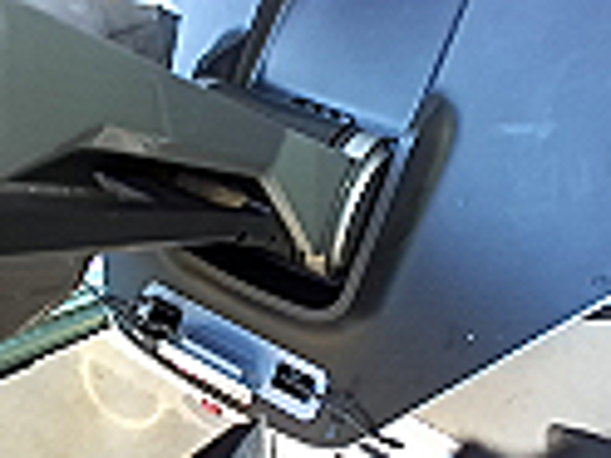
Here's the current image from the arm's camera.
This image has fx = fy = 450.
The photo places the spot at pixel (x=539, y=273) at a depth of 359 mm.
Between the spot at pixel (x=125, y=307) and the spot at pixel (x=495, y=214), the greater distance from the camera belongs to the spot at pixel (x=125, y=307).
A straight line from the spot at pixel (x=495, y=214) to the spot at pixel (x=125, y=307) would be 422 mm long.
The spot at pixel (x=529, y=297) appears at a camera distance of 362 mm.
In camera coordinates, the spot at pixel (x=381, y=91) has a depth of 419 mm.
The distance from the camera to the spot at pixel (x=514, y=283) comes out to 365 mm.
